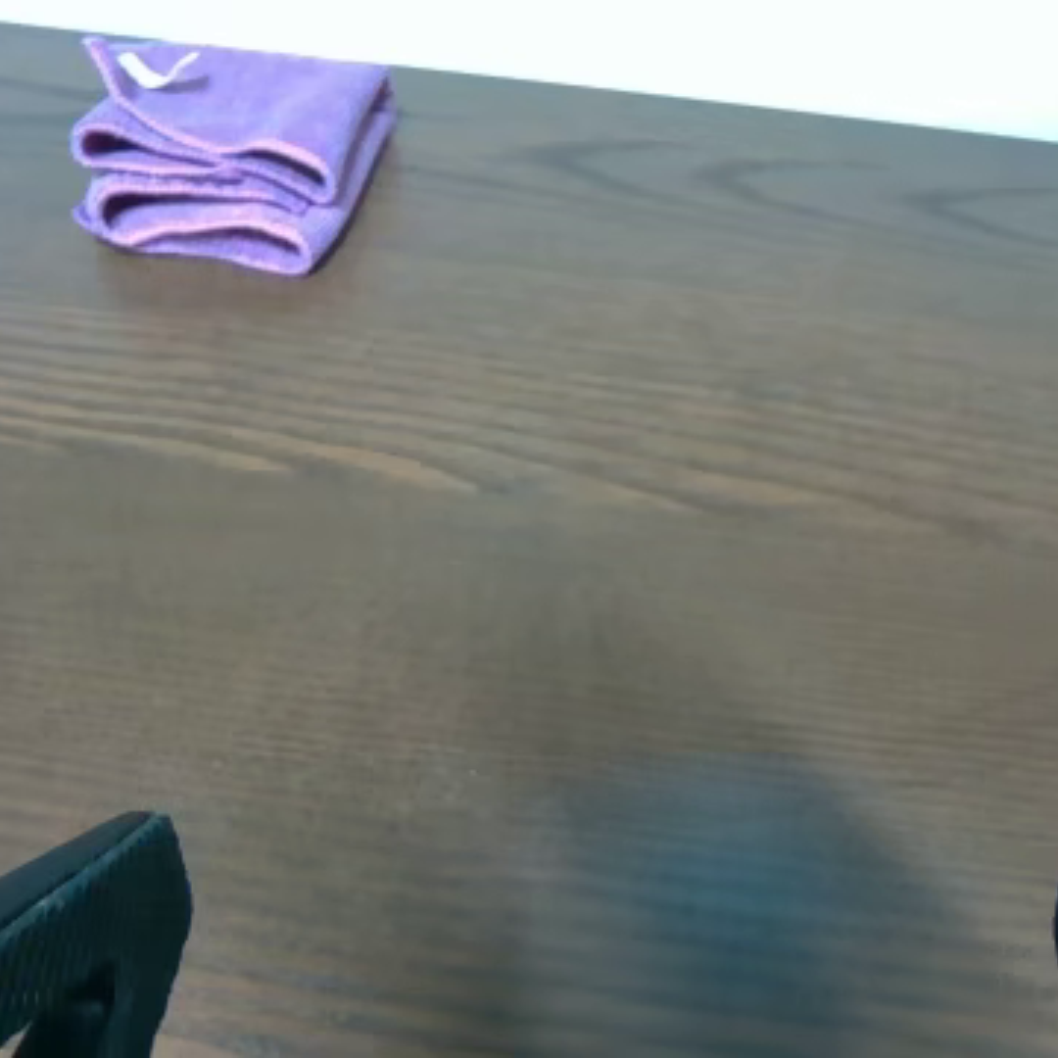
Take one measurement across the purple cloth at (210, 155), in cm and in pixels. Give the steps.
Real span ~ 11.8 cm
Edges: (71, 140), (369, 174)
Apparent span = sqrt((369 - 71)**2 + (174 - 140)**2) = 300 px
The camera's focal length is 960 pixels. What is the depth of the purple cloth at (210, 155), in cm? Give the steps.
Depth = focal length * real span / apparent span = 960 * 11.8 / 300 = 37.8 cm
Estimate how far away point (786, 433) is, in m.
0.36
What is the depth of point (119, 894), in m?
0.08
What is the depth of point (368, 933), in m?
0.22
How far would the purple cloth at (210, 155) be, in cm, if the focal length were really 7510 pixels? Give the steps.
Depth = focal length * real span / apparent span = 7510 * 11.8 / 300 = 295.4 cm
